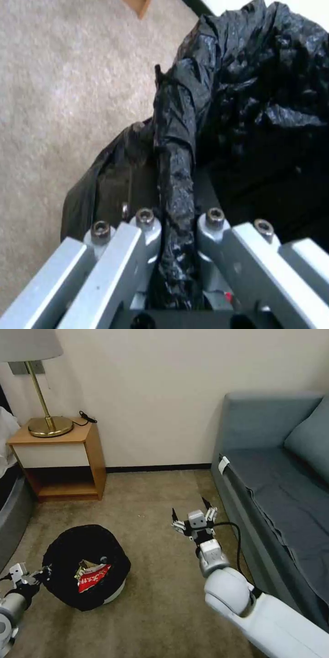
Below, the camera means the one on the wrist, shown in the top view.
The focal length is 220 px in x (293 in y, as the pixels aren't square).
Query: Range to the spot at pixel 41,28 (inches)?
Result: 17.4 in
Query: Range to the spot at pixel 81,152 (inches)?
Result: 15.6 in
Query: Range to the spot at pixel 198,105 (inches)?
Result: 5.0 in
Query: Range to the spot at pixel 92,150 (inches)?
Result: 16.2 in
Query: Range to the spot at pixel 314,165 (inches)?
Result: 8.6 in
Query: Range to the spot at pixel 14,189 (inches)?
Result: 12.0 in
